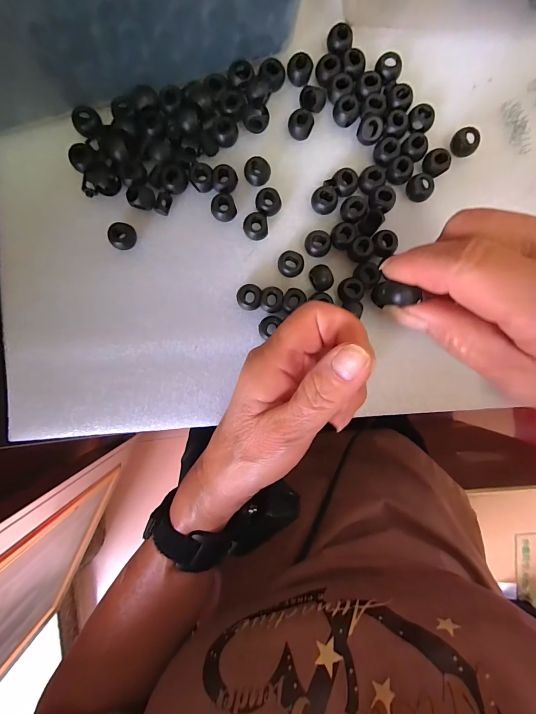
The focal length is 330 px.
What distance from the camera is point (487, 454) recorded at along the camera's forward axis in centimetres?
77.7

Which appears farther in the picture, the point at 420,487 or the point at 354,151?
the point at 420,487

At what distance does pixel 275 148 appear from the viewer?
252 millimetres

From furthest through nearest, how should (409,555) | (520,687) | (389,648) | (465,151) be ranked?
(409,555) → (465,151) → (389,648) → (520,687)

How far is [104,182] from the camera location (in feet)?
0.809

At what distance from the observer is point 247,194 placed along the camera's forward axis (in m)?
0.246

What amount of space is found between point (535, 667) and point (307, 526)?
0.182 metres

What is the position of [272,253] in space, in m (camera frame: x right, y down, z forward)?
(0.003, -0.078, 0.249)

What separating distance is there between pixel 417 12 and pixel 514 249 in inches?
10.11

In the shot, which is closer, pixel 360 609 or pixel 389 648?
pixel 389 648

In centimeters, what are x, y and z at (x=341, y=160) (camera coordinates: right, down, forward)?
(5.7, -15.3, 25.5)

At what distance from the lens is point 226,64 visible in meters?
0.236

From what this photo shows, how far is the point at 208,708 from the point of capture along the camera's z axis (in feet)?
0.629

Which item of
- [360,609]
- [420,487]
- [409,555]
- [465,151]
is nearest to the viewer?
[360,609]

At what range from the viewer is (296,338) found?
17.4cm

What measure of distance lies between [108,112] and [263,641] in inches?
15.65

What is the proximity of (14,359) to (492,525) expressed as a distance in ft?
2.693

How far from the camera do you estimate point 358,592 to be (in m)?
0.239

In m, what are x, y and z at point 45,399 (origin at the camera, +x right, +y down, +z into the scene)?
(-0.184, 0.036, 0.272)

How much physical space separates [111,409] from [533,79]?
1.371ft

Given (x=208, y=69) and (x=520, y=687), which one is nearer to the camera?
(x=520, y=687)

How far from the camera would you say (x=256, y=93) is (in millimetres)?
245

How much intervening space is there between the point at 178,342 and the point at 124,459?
1.622 meters
